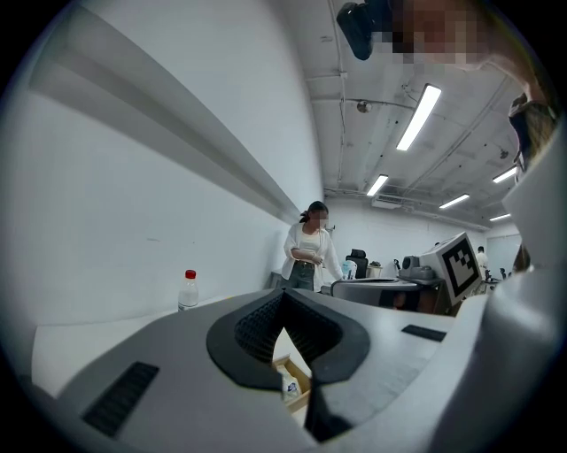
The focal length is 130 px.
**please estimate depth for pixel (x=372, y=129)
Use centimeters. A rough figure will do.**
172

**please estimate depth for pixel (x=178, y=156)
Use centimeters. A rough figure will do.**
38

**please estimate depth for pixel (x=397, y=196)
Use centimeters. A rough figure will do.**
311

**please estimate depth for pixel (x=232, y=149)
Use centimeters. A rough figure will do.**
52

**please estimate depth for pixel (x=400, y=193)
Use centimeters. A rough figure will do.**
328

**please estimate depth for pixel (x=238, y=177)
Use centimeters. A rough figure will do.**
71

